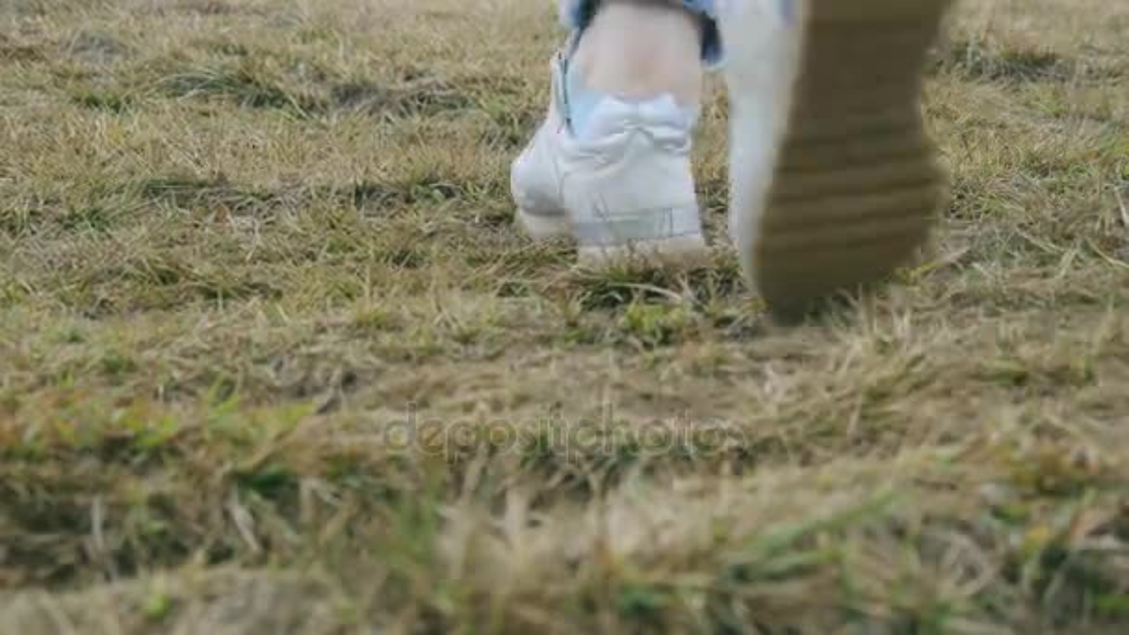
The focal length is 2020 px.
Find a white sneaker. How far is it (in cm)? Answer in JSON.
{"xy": [611, 181], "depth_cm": 117.9}
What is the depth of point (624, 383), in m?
1.01
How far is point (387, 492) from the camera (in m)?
0.91
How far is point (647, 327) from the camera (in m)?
1.08
